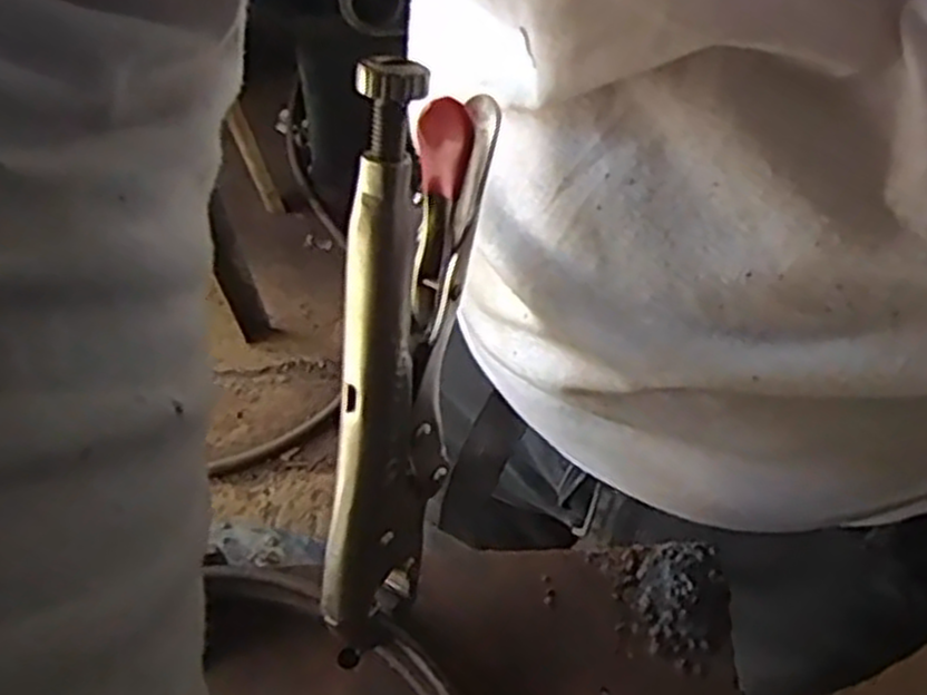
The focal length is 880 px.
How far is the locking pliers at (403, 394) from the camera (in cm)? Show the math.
Opposite edges: (403, 59), (362, 647)
Physical size across the view ≈ 16.4 cm
Apparent size = sqrt((403 - 362)^2 + (647 - 59)^2) = 589 px
Distance from the camera = focal length * physical size / apparent size = 880 * 16.4 / 589 = 24.5 cm
